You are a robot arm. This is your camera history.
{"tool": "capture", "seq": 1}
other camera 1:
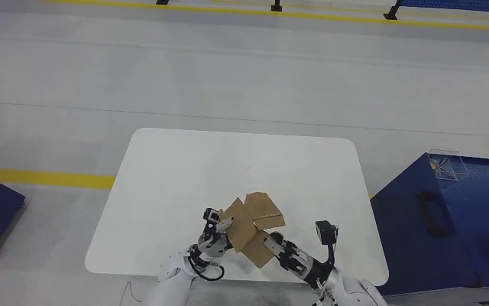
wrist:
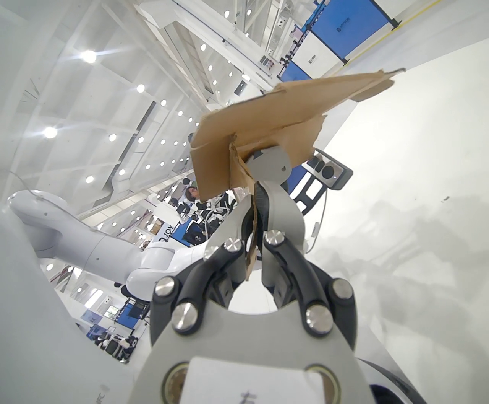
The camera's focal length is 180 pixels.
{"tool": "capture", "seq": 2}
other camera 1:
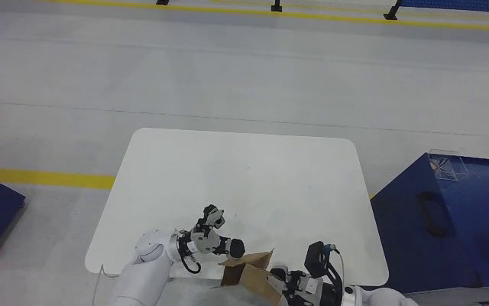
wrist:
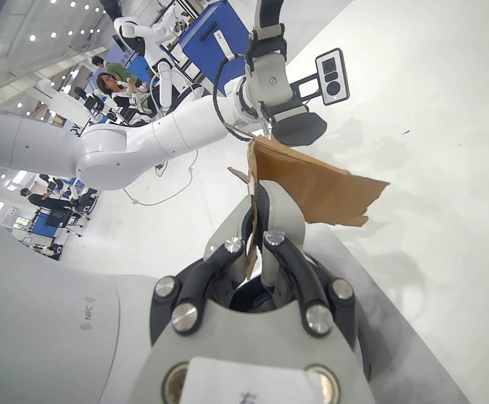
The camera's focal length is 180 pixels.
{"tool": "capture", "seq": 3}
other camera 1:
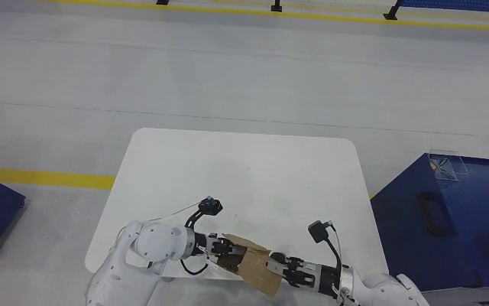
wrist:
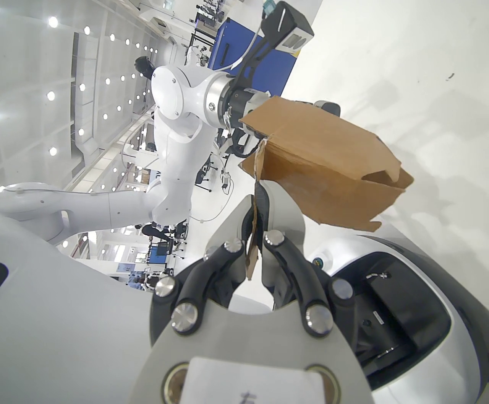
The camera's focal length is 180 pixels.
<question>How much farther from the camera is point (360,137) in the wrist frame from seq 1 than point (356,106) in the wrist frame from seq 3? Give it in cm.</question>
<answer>19</answer>
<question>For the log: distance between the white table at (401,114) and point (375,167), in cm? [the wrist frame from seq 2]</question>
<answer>12</answer>
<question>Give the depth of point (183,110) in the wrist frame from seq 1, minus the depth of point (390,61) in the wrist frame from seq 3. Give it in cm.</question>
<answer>599</answer>
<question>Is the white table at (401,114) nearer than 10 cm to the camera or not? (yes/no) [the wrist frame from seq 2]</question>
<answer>no</answer>
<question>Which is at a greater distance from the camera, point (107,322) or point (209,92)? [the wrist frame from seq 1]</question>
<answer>point (209,92)</answer>
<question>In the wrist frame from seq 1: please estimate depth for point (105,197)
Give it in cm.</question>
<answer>559</answer>
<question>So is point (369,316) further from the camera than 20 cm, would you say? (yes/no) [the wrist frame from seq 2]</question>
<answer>yes</answer>
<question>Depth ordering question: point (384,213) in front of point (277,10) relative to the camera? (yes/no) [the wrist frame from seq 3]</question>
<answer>no</answer>
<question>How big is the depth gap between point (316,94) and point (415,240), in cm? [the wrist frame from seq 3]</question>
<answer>24</answer>
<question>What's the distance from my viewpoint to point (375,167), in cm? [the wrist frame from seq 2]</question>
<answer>32</answer>
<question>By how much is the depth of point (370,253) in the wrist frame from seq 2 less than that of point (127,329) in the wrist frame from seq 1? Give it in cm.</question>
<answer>373</answer>
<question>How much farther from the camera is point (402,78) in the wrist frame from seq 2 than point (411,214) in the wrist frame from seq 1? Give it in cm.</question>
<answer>7</answer>
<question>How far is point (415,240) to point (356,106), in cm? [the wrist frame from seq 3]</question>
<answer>27</answer>
